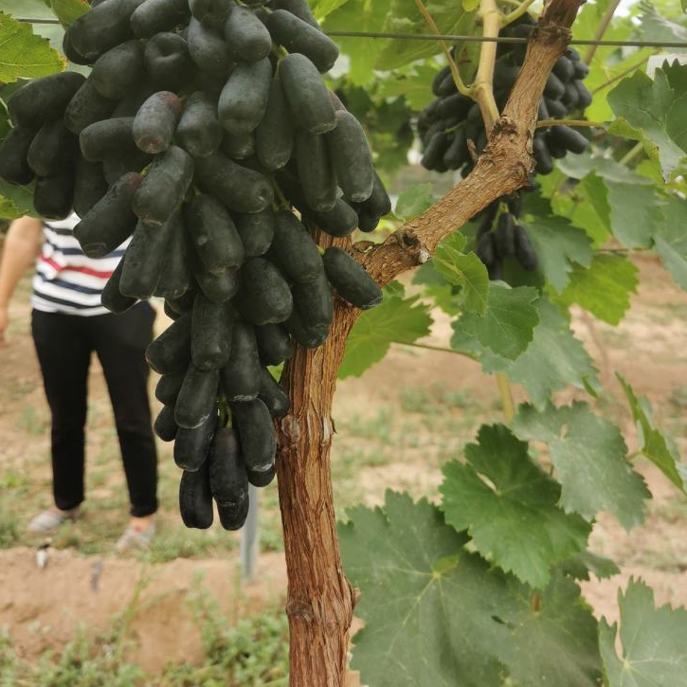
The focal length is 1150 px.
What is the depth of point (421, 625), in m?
2.476
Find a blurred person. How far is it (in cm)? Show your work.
Position in the image: (69, 363)
Opposite edges: (45, 221), (130, 548)
Apparent size = sqrt((130 - 45)^2 + (548 - 221)^2) = 338 px
Actual size ≈ 124.4 cm
Depth = focal length * actual size / apparent size = 1150 * 124.4 / 338 = 423.3 cm
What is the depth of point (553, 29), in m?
2.125
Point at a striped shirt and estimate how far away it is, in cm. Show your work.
Position in the image: (70, 272)
Opposite edges: (63, 220), (77, 314)
Apparent size = sqrt((77 - 63)^2 + (314 - 220)^2) = 95 px
Actual size ≈ 33.2 cm
Depth = focal length * actual size / apparent size = 1150 * 33.2 / 95 = 401.9 cm
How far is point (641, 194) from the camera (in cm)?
269.7
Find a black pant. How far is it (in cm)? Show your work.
Position in the image: (123, 390)
Opposite edges: (86, 317), (134, 514)
Apparent size = sqrt((134 - 86)^2 + (514 - 317)^2) = 203 px
Actual size ≈ 74.3 cm
Depth = focal length * actual size / apparent size = 1150 * 74.3 / 203 = 420.9 cm
